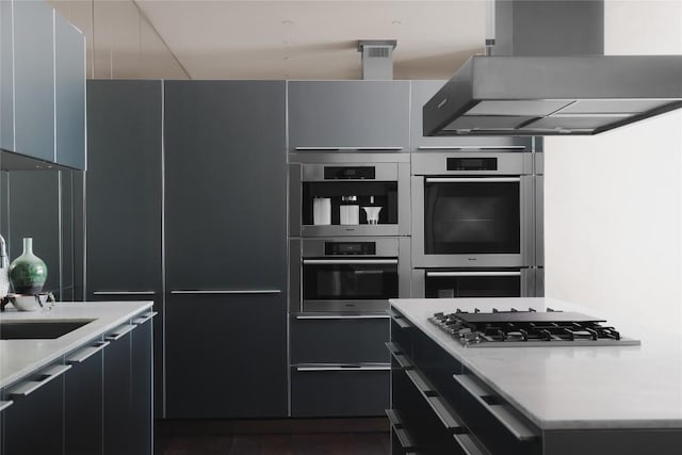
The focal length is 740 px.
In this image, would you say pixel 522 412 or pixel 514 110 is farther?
pixel 514 110

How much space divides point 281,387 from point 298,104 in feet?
5.80

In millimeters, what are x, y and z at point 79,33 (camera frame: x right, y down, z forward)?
(-1211, -898, 3436)

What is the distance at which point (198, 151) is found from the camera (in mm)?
4613

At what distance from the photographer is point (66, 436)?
2330 millimetres

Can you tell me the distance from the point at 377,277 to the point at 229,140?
1.27 m

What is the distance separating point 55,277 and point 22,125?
1539 millimetres

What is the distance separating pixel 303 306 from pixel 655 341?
260 cm

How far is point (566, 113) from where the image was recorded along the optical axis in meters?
2.73

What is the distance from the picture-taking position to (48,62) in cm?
302

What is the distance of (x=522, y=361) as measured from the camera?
2029 mm

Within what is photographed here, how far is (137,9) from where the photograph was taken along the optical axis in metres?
4.87

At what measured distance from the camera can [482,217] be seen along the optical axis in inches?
185

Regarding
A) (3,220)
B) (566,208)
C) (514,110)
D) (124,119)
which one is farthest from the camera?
(566,208)

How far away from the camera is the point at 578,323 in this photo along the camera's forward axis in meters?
2.59

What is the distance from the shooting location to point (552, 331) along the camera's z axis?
248cm

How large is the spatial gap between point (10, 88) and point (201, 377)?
245 cm

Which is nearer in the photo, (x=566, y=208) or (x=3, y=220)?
(x=3, y=220)

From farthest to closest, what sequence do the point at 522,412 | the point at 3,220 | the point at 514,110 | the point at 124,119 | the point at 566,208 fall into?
the point at 566,208 → the point at 124,119 → the point at 3,220 → the point at 514,110 → the point at 522,412

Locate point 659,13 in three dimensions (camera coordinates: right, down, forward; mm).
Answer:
(2261, -1523, 5277)

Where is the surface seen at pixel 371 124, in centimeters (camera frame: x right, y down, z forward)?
(19, -65, 468)

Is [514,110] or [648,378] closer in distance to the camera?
[648,378]

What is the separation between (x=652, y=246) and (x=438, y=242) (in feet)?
6.06
